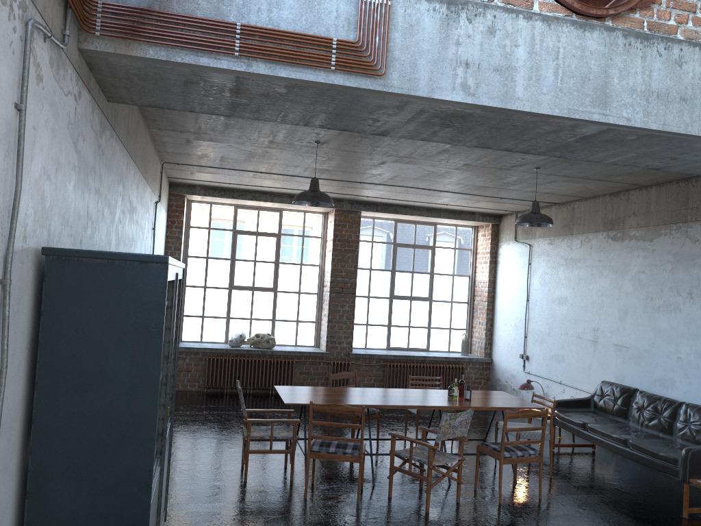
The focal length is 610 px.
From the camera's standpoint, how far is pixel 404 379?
12283mm

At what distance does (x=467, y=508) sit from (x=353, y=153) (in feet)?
14.4

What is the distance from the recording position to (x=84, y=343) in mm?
2851

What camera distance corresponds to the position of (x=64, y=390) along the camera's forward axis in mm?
2828

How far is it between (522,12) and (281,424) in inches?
277

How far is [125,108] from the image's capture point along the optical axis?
5.30m

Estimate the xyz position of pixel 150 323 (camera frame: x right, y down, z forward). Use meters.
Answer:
(-0.96, 0.29, 2.92)

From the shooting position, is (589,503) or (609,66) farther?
(589,503)

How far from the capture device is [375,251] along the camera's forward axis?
1323 centimetres

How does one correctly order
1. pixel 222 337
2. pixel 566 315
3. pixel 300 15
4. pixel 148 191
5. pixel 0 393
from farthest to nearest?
pixel 222 337, pixel 566 315, pixel 148 191, pixel 300 15, pixel 0 393

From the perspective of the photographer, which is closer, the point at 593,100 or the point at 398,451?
the point at 593,100

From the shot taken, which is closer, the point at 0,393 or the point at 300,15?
the point at 0,393

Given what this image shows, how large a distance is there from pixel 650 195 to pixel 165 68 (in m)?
7.31

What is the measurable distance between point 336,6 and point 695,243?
6.18 metres

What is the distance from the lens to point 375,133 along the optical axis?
15.8 ft

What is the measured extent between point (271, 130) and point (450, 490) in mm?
4507

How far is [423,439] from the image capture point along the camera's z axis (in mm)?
6764

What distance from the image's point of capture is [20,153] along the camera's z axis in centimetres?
242

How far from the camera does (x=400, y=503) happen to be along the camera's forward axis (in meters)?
6.22

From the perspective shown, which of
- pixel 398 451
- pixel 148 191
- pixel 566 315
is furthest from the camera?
pixel 566 315

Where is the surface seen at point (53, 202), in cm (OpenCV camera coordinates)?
(-151, -31, 309)

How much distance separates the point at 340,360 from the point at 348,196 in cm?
327

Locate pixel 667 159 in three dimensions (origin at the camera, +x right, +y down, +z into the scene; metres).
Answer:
(2.66, -0.86, 5.09)
